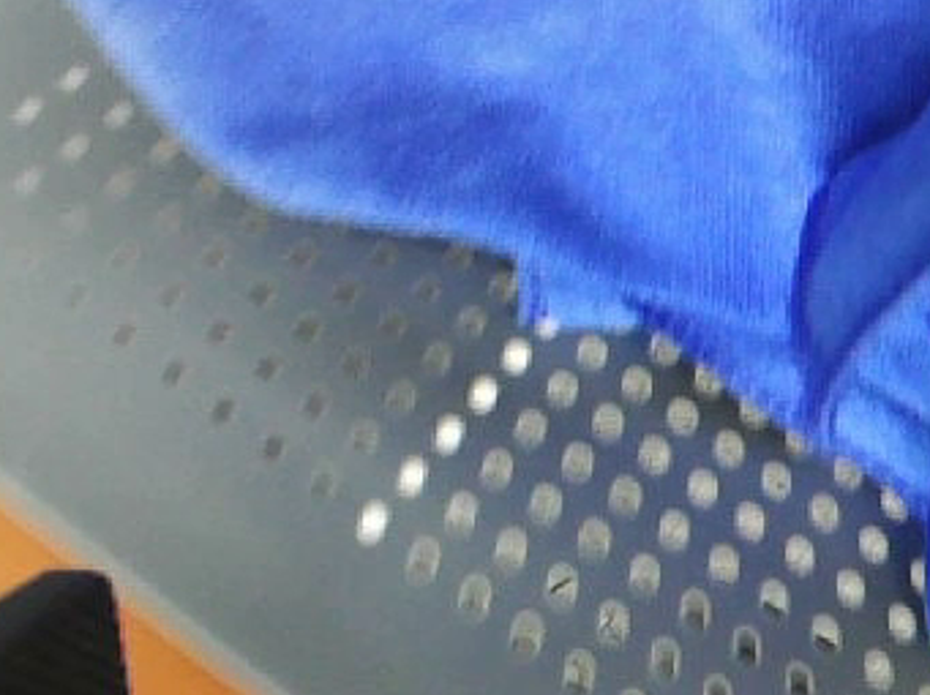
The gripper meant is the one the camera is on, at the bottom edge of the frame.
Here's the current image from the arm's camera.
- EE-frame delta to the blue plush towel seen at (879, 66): 3.4 cm right / 3.6 cm up / 9.2 cm forward
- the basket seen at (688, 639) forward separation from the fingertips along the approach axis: 8.4 cm
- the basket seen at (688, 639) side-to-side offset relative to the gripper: 0.7 cm right
